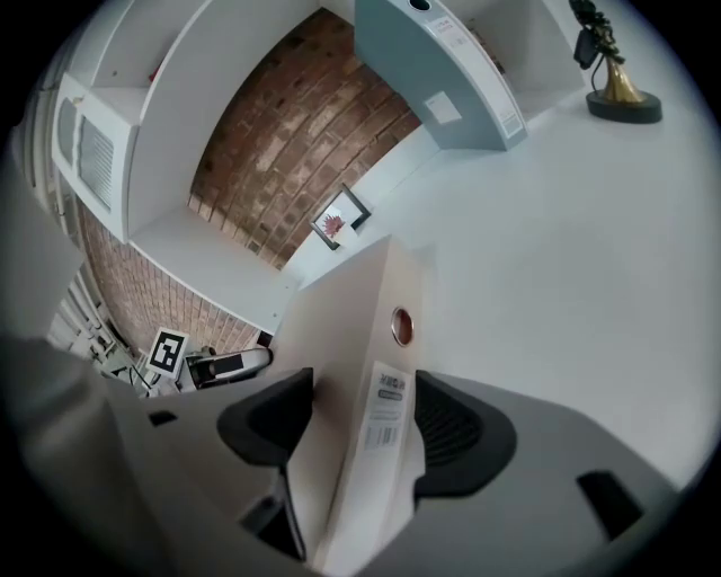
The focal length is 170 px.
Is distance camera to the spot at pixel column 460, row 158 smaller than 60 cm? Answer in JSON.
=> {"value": true}
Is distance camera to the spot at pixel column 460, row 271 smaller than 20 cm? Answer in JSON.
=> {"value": true}
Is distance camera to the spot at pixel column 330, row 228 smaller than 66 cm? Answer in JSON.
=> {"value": true}
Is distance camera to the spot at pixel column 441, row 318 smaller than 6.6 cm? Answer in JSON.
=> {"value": false}
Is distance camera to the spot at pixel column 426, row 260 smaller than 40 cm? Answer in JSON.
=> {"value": true}
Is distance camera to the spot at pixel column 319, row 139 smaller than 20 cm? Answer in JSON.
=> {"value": false}
